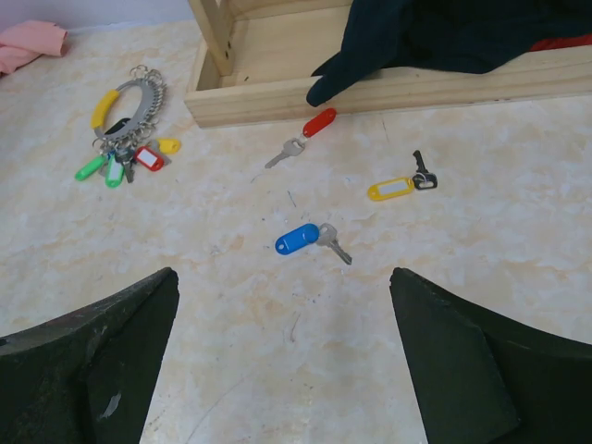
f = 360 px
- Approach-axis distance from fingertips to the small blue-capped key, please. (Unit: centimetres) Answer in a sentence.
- That'd be 14.9 centimetres.
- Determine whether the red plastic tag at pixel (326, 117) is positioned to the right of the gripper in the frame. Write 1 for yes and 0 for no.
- 1
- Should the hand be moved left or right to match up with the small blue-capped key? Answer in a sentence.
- Pretty sure it's right.
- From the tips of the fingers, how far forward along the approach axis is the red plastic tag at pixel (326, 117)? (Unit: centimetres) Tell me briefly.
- 29.7 centimetres in the pointing direction.
